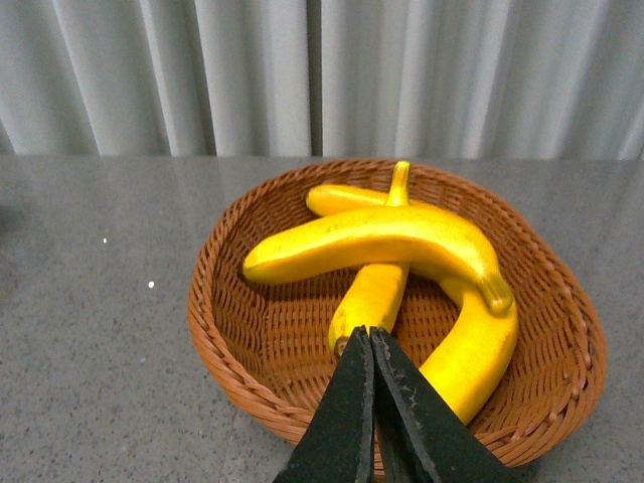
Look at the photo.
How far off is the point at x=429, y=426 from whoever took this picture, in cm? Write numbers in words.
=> six centimetres
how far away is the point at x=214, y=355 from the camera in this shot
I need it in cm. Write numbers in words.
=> twenty-one centimetres
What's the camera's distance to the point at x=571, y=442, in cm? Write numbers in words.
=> twenty-four centimetres
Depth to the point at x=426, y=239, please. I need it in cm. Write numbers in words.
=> twenty-nine centimetres
